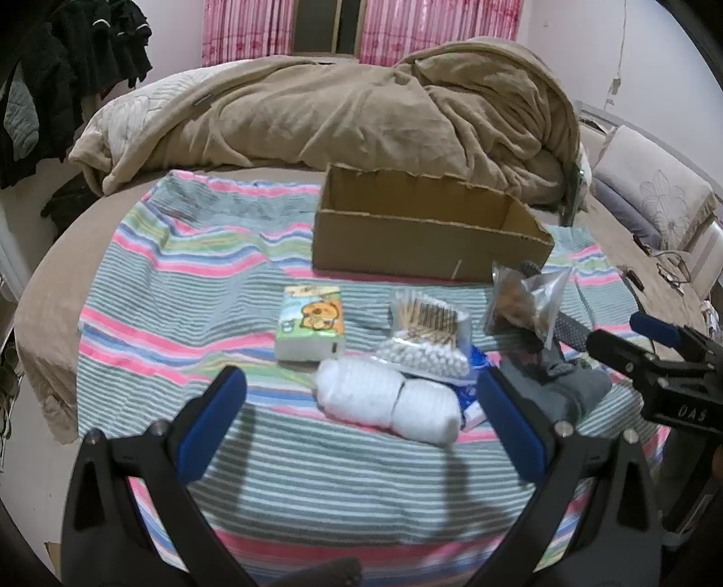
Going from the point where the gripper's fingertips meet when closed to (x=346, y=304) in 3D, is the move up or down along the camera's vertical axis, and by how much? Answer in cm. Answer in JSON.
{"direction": "up", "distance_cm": 2.5}

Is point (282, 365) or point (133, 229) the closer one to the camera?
point (282, 365)

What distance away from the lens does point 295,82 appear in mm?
501

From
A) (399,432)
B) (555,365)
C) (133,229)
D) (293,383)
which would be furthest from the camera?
(133,229)

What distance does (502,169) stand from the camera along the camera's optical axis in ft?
1.68

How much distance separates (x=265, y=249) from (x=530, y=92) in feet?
2.00

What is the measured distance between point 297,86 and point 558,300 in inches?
24.38

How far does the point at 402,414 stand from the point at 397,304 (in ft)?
0.30

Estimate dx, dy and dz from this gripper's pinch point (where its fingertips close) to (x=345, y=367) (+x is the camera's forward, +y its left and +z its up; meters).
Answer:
(0.022, 0.008, -0.008)

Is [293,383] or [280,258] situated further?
[280,258]

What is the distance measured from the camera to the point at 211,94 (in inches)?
15.89

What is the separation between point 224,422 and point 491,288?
0.895 feet

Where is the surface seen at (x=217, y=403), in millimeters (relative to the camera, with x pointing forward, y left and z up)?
(84, 51, -40)

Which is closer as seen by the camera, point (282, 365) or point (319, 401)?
point (319, 401)

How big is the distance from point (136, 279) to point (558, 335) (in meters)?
0.42

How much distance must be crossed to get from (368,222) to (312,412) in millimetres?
154

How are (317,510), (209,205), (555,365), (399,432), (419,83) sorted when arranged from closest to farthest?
(317,510), (399,432), (555,365), (209,205), (419,83)

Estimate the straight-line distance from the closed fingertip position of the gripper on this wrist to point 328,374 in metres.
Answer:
0.03

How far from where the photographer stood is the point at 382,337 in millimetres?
228

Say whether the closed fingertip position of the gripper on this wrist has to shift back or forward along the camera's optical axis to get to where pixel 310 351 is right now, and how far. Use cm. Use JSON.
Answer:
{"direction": "forward", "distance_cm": 4.5}

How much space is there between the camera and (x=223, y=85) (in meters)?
0.41

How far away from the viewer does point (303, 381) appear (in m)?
0.17

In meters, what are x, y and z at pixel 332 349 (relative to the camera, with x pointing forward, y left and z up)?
(0.177, 0.018, -0.037)

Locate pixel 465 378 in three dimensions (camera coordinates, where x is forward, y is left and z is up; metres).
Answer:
(0.174, -0.072, -0.059)

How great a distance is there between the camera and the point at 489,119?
46.7 cm

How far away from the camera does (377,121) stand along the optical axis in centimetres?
45.8

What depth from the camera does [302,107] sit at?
0.44 m
